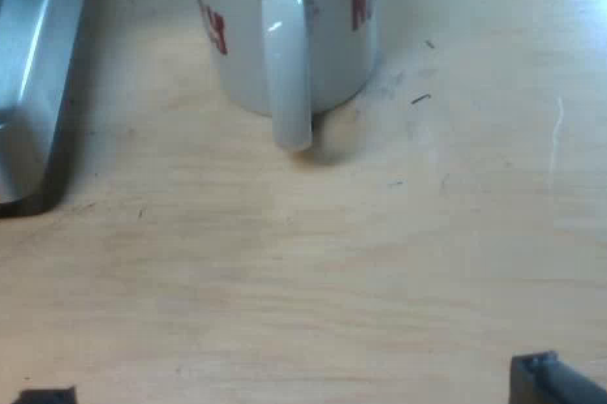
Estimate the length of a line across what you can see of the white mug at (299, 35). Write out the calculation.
Real size ≈ 7.7 cm
Endpoints: (210, 37), (377, 35)
Size in the image = sqrt((377 - 210)^2 + (37 - 35)^2) = 167 px
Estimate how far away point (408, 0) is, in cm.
41.3
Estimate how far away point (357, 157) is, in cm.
35.9
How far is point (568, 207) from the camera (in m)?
0.330
